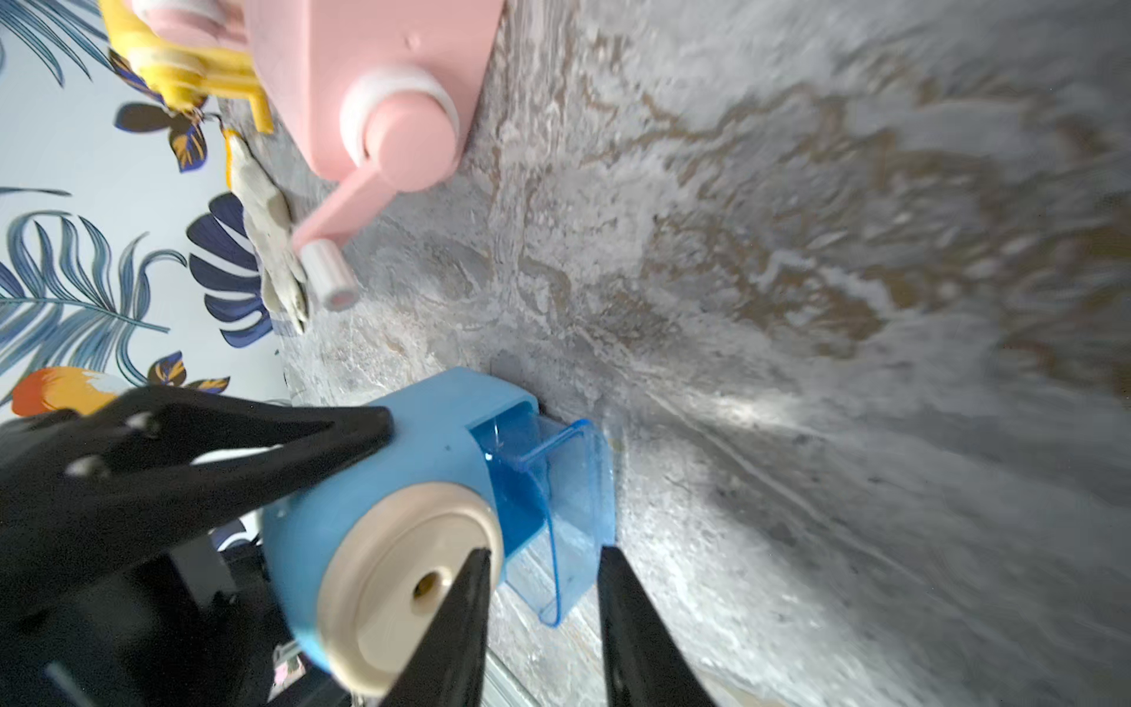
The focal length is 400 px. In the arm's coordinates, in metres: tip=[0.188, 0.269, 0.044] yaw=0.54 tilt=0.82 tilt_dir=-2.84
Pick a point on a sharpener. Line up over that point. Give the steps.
Sharpener: pixel (399, 464)
Where the gripper would land: (642, 498)
Error right in the image ~ -0.042 m
Error up in the image ~ 0.015 m
Image right, in the arm's axes = (cos(yaw), sin(yaw)) = (cos(0.54), sin(0.54)) = (0.858, 0.514)
Image up, in the arm's axes = (-sin(yaw), cos(yaw)) = (-0.514, 0.858)
Move = error right * image right + error up * image up = -0.042 * (0.858, 0.514) + 0.015 * (-0.514, 0.858) = (-0.044, -0.009) m
Target = tip + move = (0.188, 0.269) + (-0.044, -0.009) = (0.144, 0.260) m
Length of the move = sqrt((-0.044)**2 + (-0.009)**2) = 0.045 m
Lined up to begin with (within 0.02 m)? 0.045 >= 0.02, so no
